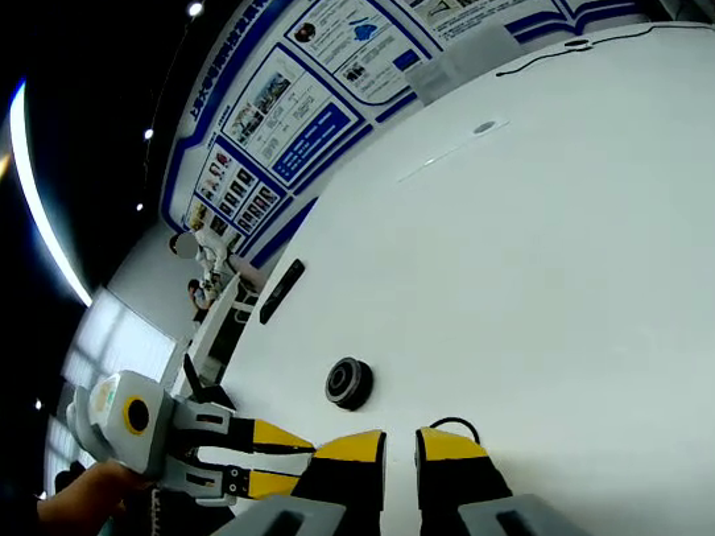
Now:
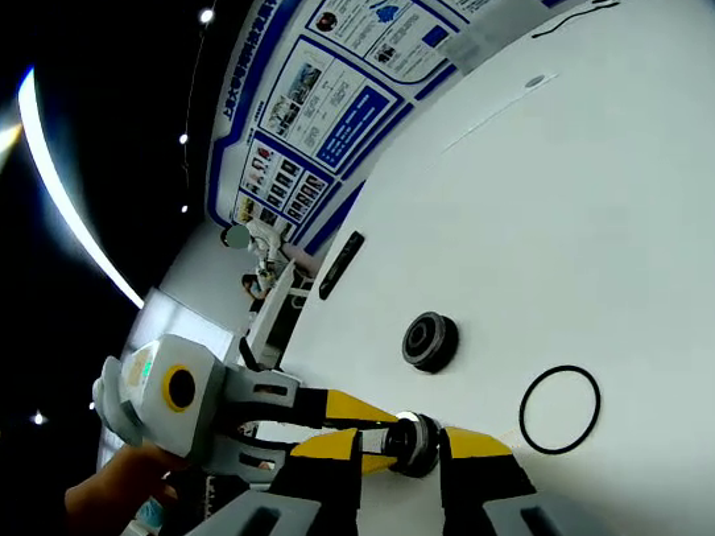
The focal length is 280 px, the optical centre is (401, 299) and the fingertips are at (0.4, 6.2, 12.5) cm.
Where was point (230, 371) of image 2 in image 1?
[177, 403]
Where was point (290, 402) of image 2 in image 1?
[225, 429]
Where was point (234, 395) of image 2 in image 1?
[180, 423]
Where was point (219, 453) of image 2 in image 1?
[169, 472]
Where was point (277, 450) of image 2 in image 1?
[217, 471]
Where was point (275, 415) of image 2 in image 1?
[213, 440]
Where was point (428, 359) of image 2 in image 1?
[346, 399]
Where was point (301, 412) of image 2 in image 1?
[234, 438]
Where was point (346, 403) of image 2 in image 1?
[270, 431]
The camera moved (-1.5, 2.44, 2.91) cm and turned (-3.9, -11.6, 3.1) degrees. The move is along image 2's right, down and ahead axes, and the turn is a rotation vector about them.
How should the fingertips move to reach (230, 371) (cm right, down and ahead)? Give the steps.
In image 1: (177, 403)
Lens distortion: too large to triangulate
Depth by eye: about 17.4 cm
Right of the camera: about -12.6 cm
Down from the camera: about 5.3 cm
Offset = (right, down, depth) - fingertips = (-12.6, 5.3, 17.4) - (0.4, 6.2, 12.5) = (-13.0, -0.9, 4.9) cm
Between the fingers? no
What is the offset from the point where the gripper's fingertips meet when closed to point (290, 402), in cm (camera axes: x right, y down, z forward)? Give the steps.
In image 1: (225, 429)
Lens distortion: too large to triangulate
Depth by eye: about 16.5 cm
Right of the camera: about -7.2 cm
Down from the camera: about 6.7 cm
Offset = (right, down, depth) - fingertips = (-7.2, 6.7, 16.5) - (0.4, 6.2, 12.5) = (-7.6, 0.5, 4.0) cm
Between the fingers? no
